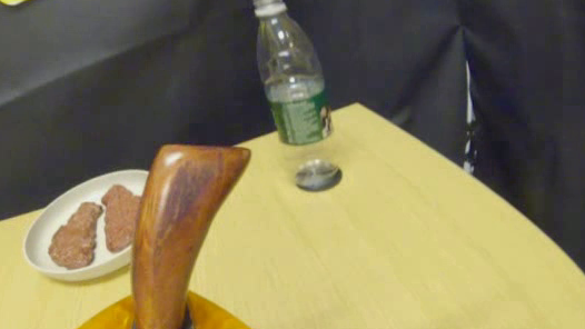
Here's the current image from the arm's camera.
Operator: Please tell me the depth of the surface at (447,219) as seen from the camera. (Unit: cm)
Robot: 31.3 centimeters.
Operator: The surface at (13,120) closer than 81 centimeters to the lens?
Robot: Yes.
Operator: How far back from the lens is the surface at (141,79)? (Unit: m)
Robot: 0.526 meters.
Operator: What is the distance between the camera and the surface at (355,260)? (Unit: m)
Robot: 0.296 meters.
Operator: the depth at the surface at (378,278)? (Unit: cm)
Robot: 27.3 centimeters.
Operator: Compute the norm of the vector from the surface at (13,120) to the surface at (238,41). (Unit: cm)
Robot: 41.9 centimeters.
